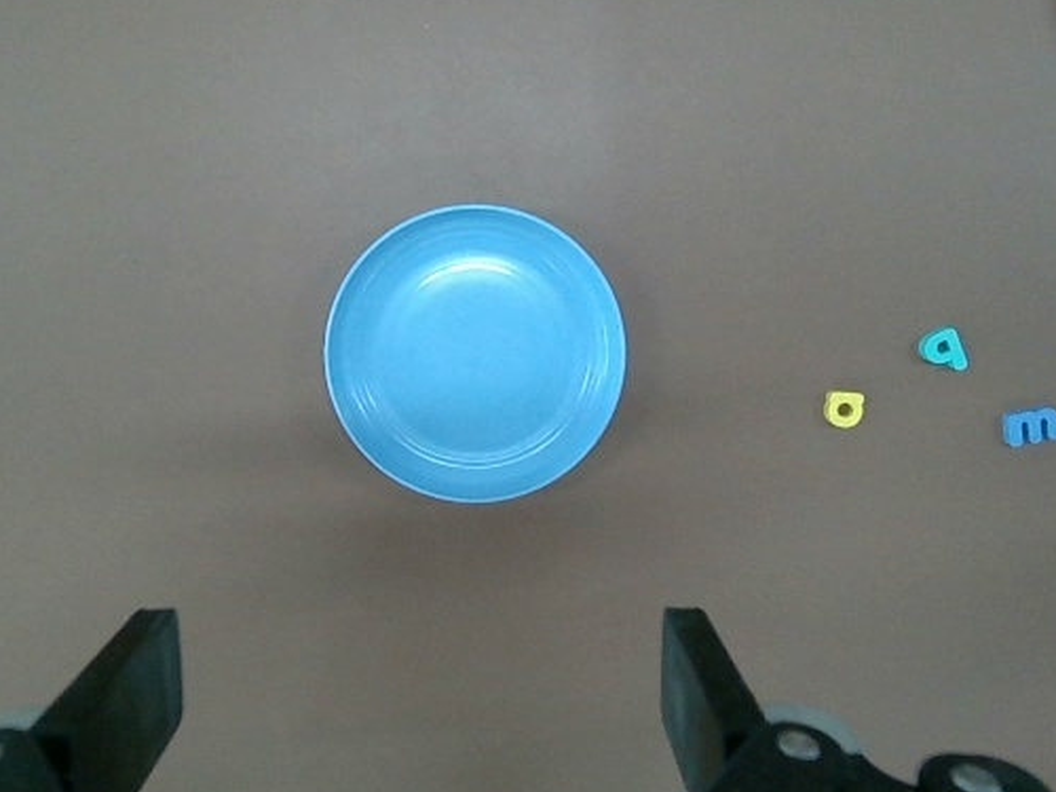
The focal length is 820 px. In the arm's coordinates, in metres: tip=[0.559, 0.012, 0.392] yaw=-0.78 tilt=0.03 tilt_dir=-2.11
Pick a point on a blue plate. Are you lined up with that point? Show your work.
Blue plate: pixel (476, 324)
Going straight down, the gripper lands at: (456, 340)
Gap right in the image ≈ 0.014 m
Gap up in the image ≈ 0.011 m
Image right, in the arm's axes = (cos(yaw), sin(yaw)) = (cos(-0.78), sin(-0.78)) = (0.711, -0.703)
Image up, in the arm's axes = (-sin(yaw), cos(yaw)) = (0.703, 0.711)
Move = gap right × image right + gap up × image up = 0.014 × (0.711, -0.703) + 0.011 × (0.703, 0.711) = (0.018, -0.002) m
Goal = tip + move = (0.559, 0.012) + (0.018, -0.002) = (0.577, 0.010) m
Distance to move = √(0.018² + (-0.002)²) = 0.018 m
Lined up (within 0.02 m)? 0.018 < 0.02, so yes
